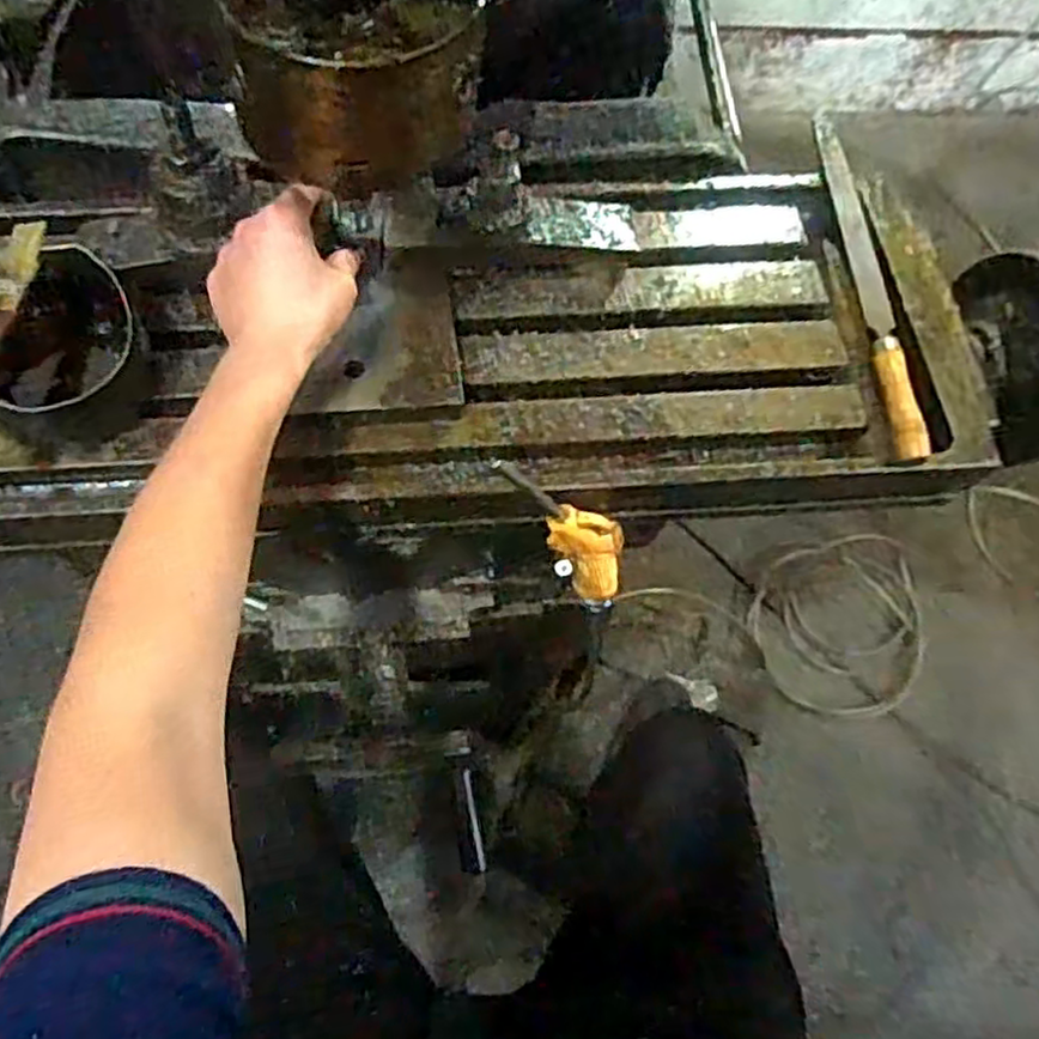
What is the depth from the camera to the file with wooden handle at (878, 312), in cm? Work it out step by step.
Opposite edges: (824, 116), (916, 464)
Real size across the view ≈ 23.9 cm
Size in pixels = sqrt((916 - 824)^2 + (464 - 116)^2) = 360 px
Focal length ≈ 850 px
Depth = focal length * real size / size in pixels = 850 * 23.9 / 360 = 56.4 cm
